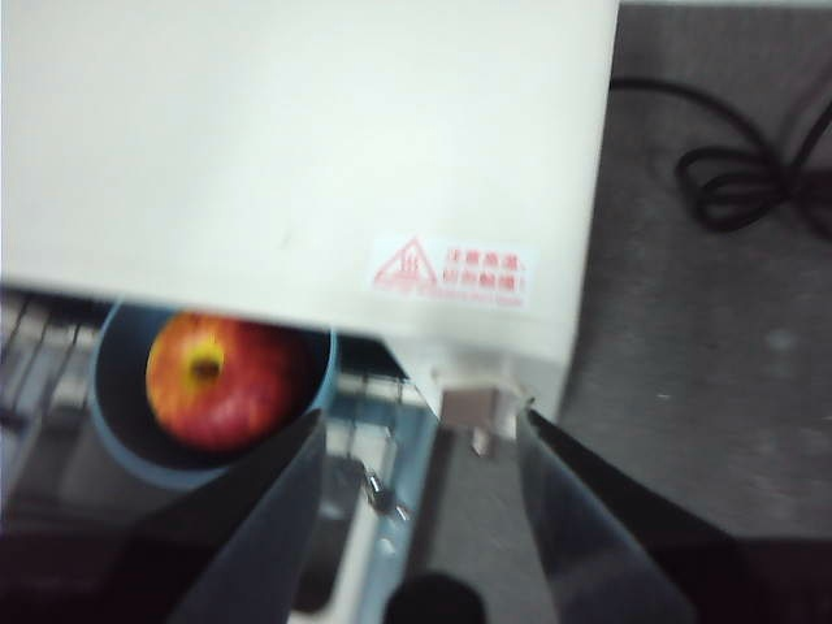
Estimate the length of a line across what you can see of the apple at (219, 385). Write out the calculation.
Physical size ≈ 6.9 cm
Edges: (146, 371), (299, 401)
Size in pixels = √((299 - 146)² + (401 - 371)²) = 156 px
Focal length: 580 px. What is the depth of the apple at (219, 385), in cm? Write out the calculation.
Depth = focal length × physical size / size in pixels = 580 × 6.9 / 156 = 25.7 cm
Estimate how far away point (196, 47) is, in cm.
22.8
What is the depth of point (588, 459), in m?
0.104
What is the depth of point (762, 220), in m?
0.392
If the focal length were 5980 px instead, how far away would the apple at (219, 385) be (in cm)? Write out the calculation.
Depth = focal length × physical size / size in pixels = 5980 × 6.9 / 156 = 264.5 cm
